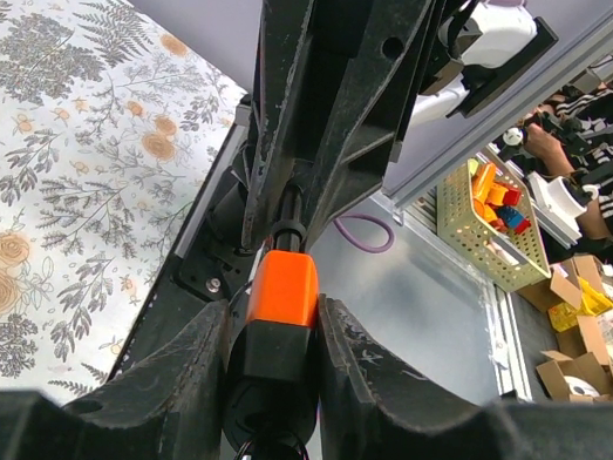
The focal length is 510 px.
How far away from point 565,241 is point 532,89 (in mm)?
773

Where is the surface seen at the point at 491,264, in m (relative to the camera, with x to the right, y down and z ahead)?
(0.329, 0.062, 0.910)

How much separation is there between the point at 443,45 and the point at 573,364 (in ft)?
9.594

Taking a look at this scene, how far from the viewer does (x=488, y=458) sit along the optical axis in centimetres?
3.3

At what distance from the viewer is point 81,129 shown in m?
0.509

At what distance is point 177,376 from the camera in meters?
0.084

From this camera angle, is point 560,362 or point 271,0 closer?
point 271,0

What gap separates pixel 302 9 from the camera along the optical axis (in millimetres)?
183

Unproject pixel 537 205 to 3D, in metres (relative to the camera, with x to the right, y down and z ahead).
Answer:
(0.580, -0.060, 1.293)

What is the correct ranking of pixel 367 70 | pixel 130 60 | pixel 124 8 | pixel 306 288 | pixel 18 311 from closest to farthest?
1. pixel 306 288
2. pixel 367 70
3. pixel 18 311
4. pixel 130 60
5. pixel 124 8

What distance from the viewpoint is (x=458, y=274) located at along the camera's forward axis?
0.865m

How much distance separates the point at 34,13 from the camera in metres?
0.563

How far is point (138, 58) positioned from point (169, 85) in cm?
5.0

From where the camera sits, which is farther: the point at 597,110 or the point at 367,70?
the point at 597,110

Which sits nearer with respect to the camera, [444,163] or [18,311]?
[18,311]

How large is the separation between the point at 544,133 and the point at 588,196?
0.651ft

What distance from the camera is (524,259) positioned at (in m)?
0.887

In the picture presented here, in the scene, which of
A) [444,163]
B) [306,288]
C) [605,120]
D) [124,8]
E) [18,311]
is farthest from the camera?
[605,120]

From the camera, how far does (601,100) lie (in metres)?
1.389

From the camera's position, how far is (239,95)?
0.744 meters

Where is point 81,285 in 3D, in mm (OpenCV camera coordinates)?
(-188, 46, 410)

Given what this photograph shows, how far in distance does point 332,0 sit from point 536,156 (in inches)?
51.36

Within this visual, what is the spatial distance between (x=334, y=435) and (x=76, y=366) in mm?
338
